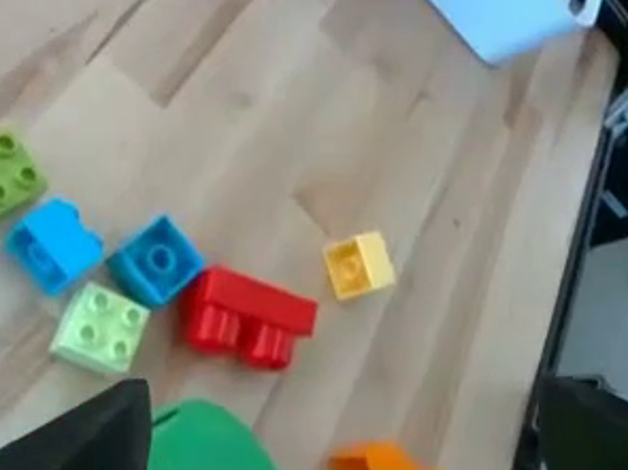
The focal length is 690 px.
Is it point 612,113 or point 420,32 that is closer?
point 420,32

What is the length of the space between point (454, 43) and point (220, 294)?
1.067 feet

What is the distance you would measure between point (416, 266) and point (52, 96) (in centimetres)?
24.4

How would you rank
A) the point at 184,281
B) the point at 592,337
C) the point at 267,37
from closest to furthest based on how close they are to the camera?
1. the point at 184,281
2. the point at 267,37
3. the point at 592,337

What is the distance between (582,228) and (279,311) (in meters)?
0.349

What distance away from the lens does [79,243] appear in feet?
0.946

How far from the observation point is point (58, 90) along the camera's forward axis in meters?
0.337

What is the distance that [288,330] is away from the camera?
13.56 inches

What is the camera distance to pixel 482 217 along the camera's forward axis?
0.512m

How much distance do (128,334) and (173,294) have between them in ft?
0.095

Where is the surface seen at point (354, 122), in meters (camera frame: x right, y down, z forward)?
(0.026, -0.073, 0.457)

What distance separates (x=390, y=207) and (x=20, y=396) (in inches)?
10.19

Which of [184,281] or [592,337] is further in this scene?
[592,337]

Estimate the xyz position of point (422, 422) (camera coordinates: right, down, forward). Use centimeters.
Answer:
(6.6, 11.5, 41.9)

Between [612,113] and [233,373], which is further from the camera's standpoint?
[612,113]

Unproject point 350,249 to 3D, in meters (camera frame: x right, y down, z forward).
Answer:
(0.020, 0.009, 0.401)

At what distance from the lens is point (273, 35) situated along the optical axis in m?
0.436

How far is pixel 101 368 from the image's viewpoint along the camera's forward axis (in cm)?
30.3

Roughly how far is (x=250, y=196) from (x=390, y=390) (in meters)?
0.143

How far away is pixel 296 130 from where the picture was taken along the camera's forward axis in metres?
0.425

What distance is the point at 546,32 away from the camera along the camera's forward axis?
1.718ft

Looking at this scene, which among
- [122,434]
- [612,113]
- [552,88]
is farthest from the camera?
[612,113]

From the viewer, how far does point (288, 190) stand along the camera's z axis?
0.407m
